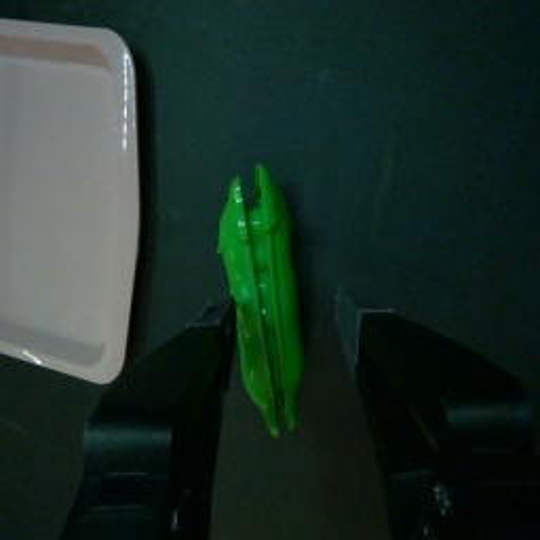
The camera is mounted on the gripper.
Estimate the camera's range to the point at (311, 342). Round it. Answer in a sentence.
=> The depth is 16 centimeters.
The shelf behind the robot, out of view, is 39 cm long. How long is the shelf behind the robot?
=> The shelf behind the robot is 39 cm long.
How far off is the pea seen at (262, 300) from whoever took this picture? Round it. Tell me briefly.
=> Somewhere near 14 centimeters.
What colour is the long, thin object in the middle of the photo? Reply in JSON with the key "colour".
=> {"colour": "green"}
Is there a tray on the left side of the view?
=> Yes, part of a tray is visible on the left.
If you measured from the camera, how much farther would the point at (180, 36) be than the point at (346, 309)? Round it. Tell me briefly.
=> by 4 centimeters
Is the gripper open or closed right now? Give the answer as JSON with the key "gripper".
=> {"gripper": "open"}
